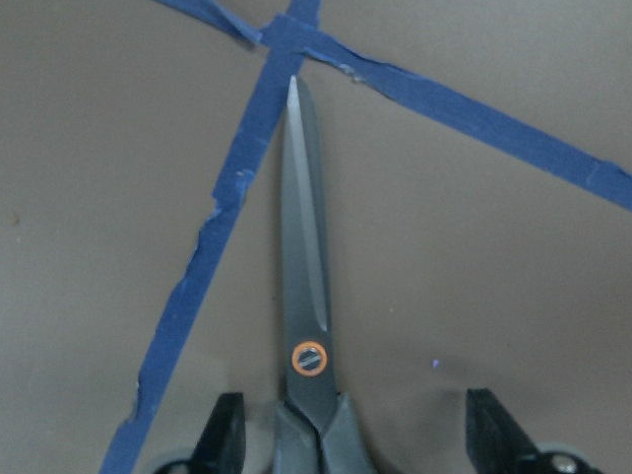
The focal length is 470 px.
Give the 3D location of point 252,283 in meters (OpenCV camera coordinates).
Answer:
(-0.020, 0.015, 0.148)

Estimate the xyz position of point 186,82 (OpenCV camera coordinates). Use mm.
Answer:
(-38, -45, 137)

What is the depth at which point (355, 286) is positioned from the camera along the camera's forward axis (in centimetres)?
14.8

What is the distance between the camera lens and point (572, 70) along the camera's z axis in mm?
139

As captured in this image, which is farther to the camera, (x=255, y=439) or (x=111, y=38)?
(x=255, y=439)

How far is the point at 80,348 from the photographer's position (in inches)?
5.89

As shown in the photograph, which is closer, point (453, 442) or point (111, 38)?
point (111, 38)

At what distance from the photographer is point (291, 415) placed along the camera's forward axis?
14.7cm

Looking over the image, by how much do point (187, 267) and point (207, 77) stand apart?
0.057 m

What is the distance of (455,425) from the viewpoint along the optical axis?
156mm

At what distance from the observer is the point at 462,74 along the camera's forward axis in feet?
0.454

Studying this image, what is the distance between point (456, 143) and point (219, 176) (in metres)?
0.072

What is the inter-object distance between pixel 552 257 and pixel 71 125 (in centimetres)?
15.1

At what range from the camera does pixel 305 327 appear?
5.59 inches

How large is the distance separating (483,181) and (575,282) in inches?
1.77

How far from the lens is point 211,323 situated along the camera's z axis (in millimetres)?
149

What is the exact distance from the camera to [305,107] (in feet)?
0.441

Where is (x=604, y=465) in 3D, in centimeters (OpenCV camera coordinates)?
(9.8, 7.8, 15.9)
